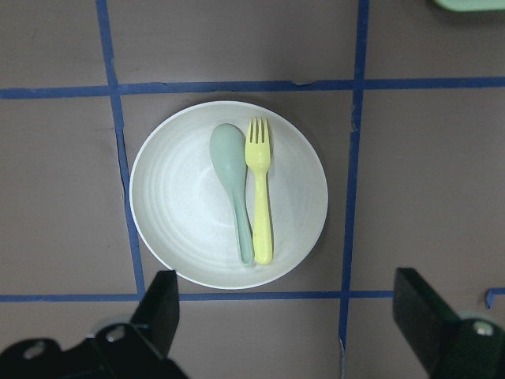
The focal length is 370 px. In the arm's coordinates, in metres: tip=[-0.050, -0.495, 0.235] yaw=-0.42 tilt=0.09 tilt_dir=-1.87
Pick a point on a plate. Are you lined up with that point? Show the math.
Plate: pixel (181, 208)
Spot straight below the gripper: (272, 160)
Offset right in the picture ≈ -0.099 m
Offset up in the picture ≈ -0.054 m
Picture right, in the arm's axes = (cos(yaw), sin(yaw)) = (cos(-0.42), sin(-0.42)) = (0.913, -0.408)
Picture up, in the arm's axes = (-sin(yaw), cos(yaw)) = (0.408, 0.913)
Move = offset right × picture right + offset up × picture up = -0.099 × (0.913, -0.408) + (-0.054) × (0.408, 0.913) = (-0.112, -0.009) m
Target = tip + move = (-0.050, -0.495) + (-0.112, -0.009) = (-0.162, -0.504) m
Length of the move = √((-0.112)² + (-0.009)²) = 0.112 m
Lined up (within 0.02 m)? 0.112 ≥ 0.02, so no
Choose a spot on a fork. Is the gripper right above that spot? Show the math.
Fork: pixel (258, 138)
Spot straight below the gripper: (272, 160)
Offset right in the picture ≈ -0.014 m
Offset up in the picture ≈ 0.024 m
Picture right, in the arm's axes = (cos(yaw), sin(yaw)) = (cos(-0.42), sin(-0.42)) = (0.913, -0.408)
Picture up, in the arm's axes = (-sin(yaw), cos(yaw)) = (0.408, 0.913)
Move = offset right × picture right + offset up × picture up = -0.014 × (0.913, -0.408) + 0.024 × (0.408, 0.913) = (-0.003, 0.028) m
Target = tip + move = (-0.050, -0.495) + (-0.003, 0.028) = (-0.053, -0.467) m
Length of the move = √((-0.003)² + 0.028²) = 0.028 m
Lined up (within 0.02 m)? 0.028 ≥ 0.02, so no
